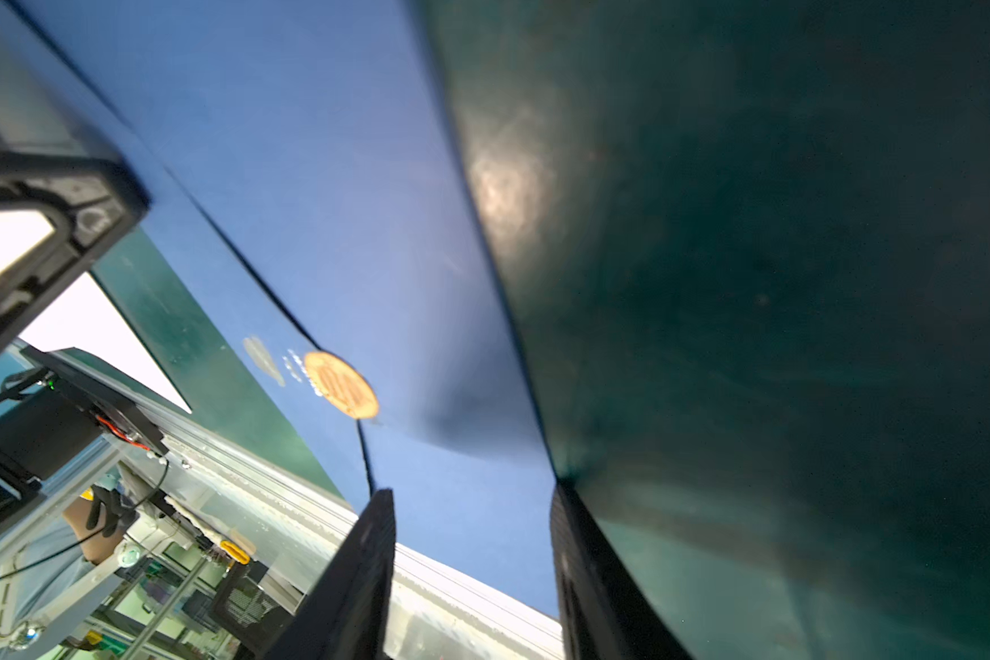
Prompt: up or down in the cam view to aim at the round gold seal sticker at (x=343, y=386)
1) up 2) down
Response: 1

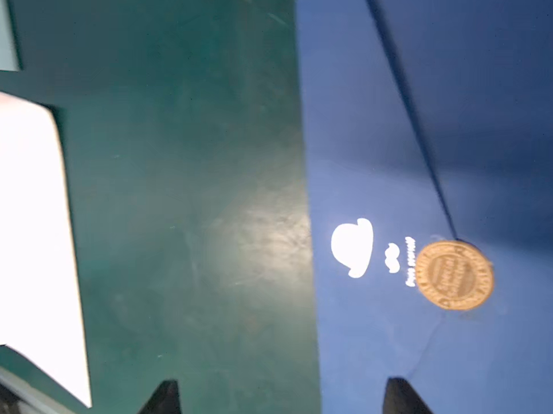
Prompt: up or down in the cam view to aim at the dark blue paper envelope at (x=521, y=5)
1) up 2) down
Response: 1

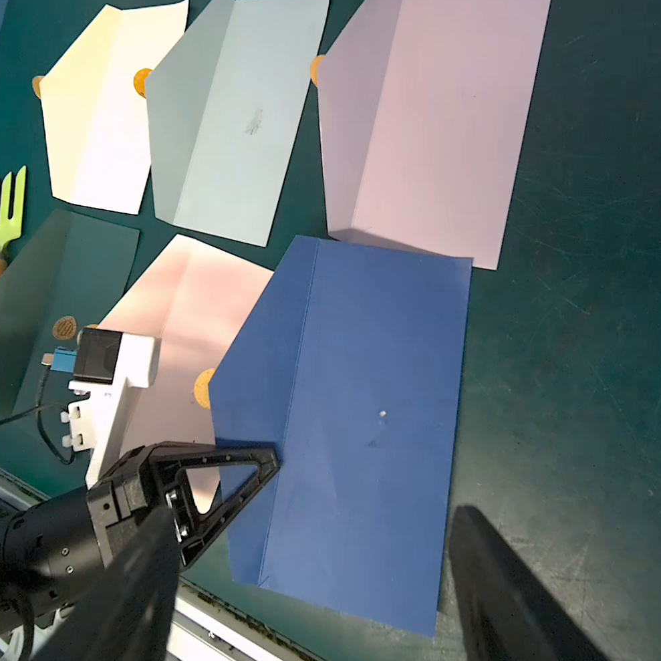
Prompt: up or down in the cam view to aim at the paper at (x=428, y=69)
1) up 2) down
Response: 1

